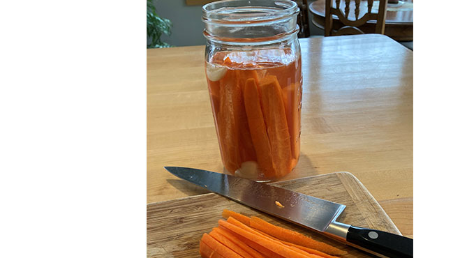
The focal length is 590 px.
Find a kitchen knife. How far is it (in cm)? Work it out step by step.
Position in the image: (303, 213)
Edges: (167, 167), (412, 254)
Size in the image = sqrt((412 - 167)^2 + (254 - 167)^2) = 260 px
True size: about 25.2 cm
Distance = focal length * true size / size in the image = 590 * 25.2 / 260 = 57.2 cm
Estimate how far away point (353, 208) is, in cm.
58.7
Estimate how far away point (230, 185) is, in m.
0.612
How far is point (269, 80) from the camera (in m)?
0.566
